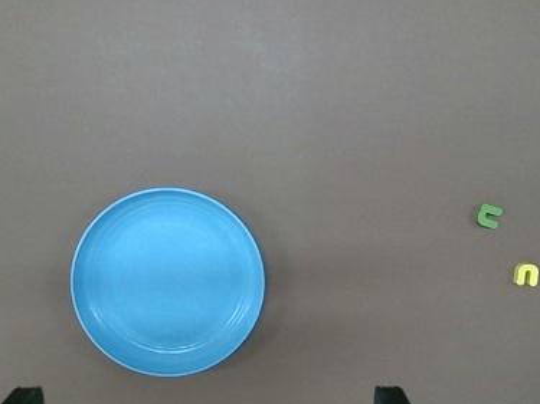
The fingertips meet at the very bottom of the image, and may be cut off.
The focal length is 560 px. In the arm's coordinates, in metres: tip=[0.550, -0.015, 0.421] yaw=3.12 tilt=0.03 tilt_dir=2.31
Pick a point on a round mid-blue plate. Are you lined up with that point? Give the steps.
Round mid-blue plate: pixel (166, 263)
Where the gripper would land: (227, 201)
Gap right in the picture: about -0.066 m
Gap up in the picture: about -0.063 m
Picture right, in the arm's axes = (cos(yaw), sin(yaw)) = (cos(3.12), sin(3.12)) = (-1.000, 0.022)
Picture up, in the arm's axes = (-sin(yaw), cos(yaw)) = (-0.022, -1.000)
Move = gap right * picture right + gap up * picture up = -0.066 * (-1.000, 0.022) + (-0.063) * (-0.022, -1.000) = (0.067, 0.062) m
Goal = tip + move = (0.550, -0.015) + (0.067, 0.062) = (0.617, 0.047) m
Distance to move = sqrt(0.067^2 + 0.062^2) = 0.091 m
Lined up (within 0.02 m)? 0.091 >= 0.02, so no
